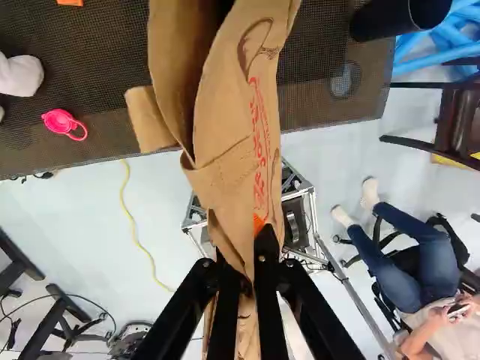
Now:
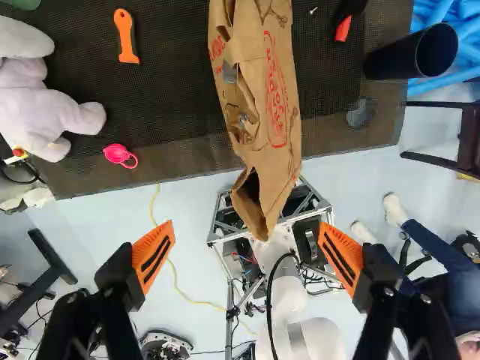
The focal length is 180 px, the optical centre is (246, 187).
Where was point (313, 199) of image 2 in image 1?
[294, 181]
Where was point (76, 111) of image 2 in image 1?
[3, 66]
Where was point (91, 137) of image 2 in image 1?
[26, 100]
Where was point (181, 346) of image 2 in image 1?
hidden
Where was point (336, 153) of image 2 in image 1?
[318, 126]
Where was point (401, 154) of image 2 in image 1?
[380, 138]
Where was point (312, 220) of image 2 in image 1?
[294, 202]
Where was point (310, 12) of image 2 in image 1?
out of view
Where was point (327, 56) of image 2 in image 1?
[310, 8]
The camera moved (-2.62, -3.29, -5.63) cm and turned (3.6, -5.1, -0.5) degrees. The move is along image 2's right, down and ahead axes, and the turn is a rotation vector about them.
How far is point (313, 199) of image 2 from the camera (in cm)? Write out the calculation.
Match in image 1: (294, 181)
Lens distortion: small
Corrected for the turn = (294, 181) rotated by (-3.6, 5.1, 0.5) degrees = (312, 193)
Disparity in y = 193 − 199 = -6 px, too small to triangulate
Estimated depth ≈ 84.1 cm
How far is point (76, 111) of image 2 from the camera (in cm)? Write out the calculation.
Match in image 1: (3, 66)
Lens distortion: too large to triangulate
Estimated depth ≈ 39.6 cm
